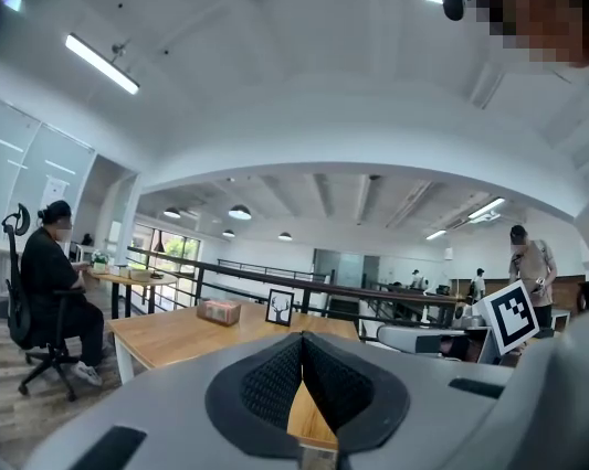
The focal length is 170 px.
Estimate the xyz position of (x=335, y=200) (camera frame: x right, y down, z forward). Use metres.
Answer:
(1.493, -1.291, 6.013)

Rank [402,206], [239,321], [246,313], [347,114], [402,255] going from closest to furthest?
[239,321] < [246,313] < [347,114] < [402,206] < [402,255]

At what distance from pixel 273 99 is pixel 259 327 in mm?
2855

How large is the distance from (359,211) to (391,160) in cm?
466.3

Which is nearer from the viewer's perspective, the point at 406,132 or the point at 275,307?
the point at 275,307

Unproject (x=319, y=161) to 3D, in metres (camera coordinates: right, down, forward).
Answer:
(0.255, -0.750, 1.633)

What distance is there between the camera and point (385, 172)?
5.127 feet

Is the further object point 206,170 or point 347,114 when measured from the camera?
point 206,170

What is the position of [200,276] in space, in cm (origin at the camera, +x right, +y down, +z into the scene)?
(-112.0, 47.9, 180.2)

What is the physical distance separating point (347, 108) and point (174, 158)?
2.899 meters

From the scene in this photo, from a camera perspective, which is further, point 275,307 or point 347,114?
point 347,114

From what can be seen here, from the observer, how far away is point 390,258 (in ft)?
19.085

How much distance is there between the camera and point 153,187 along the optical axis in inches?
103.06

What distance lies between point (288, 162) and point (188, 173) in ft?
5.317

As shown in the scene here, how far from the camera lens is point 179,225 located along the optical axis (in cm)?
580.9

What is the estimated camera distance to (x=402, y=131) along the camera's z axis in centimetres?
147.8

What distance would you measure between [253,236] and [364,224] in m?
4.808

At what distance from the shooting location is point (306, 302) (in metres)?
1.407

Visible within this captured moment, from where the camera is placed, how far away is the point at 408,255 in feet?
18.595

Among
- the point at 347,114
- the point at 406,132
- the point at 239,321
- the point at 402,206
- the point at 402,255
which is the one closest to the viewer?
the point at 239,321

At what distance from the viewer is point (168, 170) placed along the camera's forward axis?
2.488 metres

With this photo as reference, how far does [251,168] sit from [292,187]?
3670mm

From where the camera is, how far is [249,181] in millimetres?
5222
